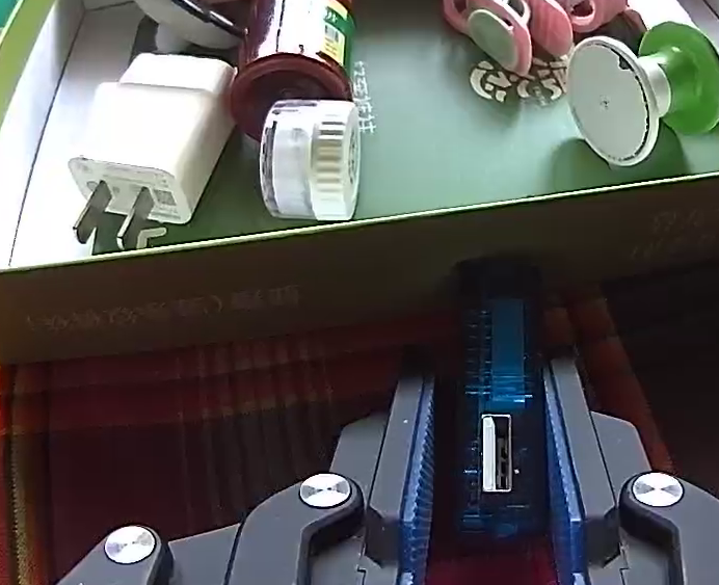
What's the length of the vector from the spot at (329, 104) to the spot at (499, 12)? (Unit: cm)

Approximately 7.2 cm

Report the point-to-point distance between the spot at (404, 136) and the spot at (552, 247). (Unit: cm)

Approximately 6.3 cm

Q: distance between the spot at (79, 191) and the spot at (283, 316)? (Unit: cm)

Approximately 7.7 cm

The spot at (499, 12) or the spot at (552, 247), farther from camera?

The spot at (499, 12)

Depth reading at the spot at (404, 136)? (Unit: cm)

Approximately 16.8 cm

